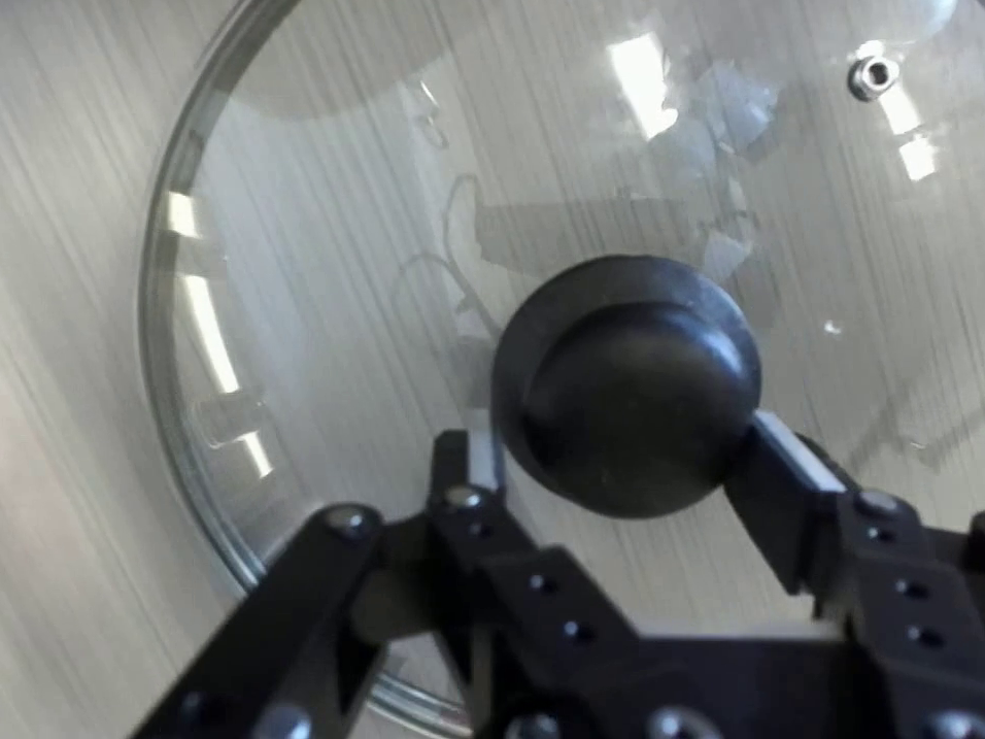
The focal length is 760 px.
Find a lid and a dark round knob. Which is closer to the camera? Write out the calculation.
Lid: pixel (856, 148), depth ≈ 18.6 cm
Dark round knob: pixel (626, 372), depth ≈ 15.2 cm
Comparison: 15.2 < 18.6
Answer: dark round knob
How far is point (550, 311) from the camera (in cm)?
16.1
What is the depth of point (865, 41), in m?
0.18
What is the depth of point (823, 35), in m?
0.18
